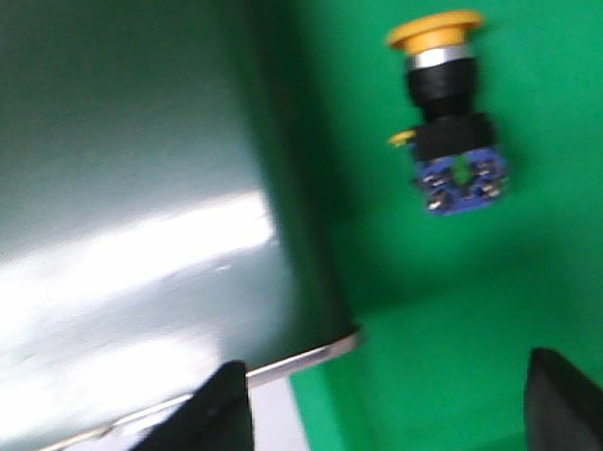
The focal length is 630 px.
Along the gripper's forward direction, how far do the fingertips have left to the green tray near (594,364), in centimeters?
About 14.5 centimeters.
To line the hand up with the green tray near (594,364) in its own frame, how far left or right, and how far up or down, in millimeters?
89 millimeters right, 82 millimeters down.
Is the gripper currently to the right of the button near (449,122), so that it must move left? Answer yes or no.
No.
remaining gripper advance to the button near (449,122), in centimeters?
About 14.7 centimeters.
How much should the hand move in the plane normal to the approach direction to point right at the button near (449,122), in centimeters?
2.1 centimeters right, 2.4 centimeters up.
